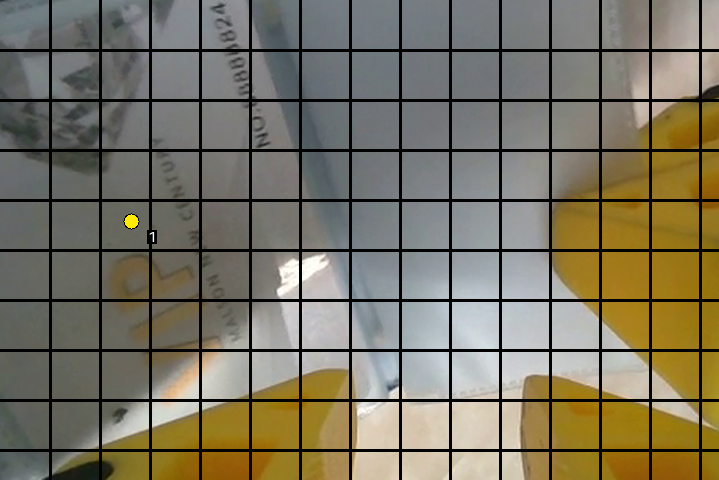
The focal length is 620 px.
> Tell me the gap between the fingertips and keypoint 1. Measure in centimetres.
5.5
